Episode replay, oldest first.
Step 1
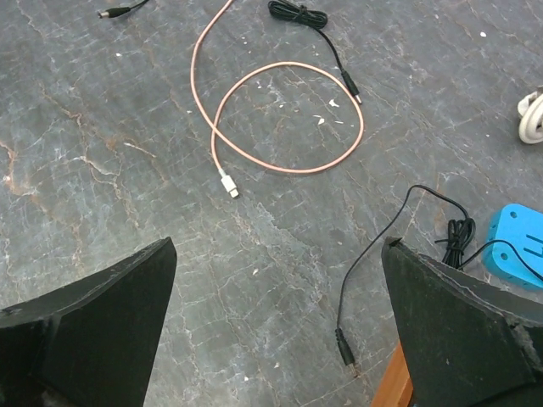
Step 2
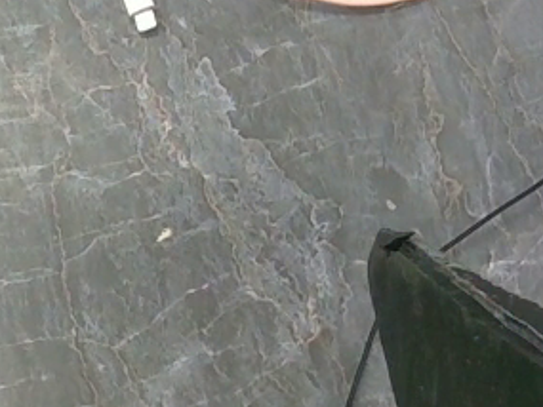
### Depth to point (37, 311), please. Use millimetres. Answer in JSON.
{"result_mm": 245}

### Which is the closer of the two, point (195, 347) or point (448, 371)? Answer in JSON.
{"result": "point (448, 371)"}

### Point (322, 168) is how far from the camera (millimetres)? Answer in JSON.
{"result_mm": 275}

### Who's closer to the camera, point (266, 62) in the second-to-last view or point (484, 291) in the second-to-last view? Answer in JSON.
{"result": "point (484, 291) in the second-to-last view"}

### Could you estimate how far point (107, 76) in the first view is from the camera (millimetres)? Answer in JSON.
{"result_mm": 372}

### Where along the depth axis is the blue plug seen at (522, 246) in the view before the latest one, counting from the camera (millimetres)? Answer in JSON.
{"result_mm": 293}

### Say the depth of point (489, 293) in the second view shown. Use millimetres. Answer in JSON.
{"result_mm": 116}

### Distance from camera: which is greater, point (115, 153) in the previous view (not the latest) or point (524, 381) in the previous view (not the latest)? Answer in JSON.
{"result": "point (115, 153) in the previous view (not the latest)"}

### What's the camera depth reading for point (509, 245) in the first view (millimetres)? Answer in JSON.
{"result_mm": 279}

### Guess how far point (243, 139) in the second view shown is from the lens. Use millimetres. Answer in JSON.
{"result_mm": 270}

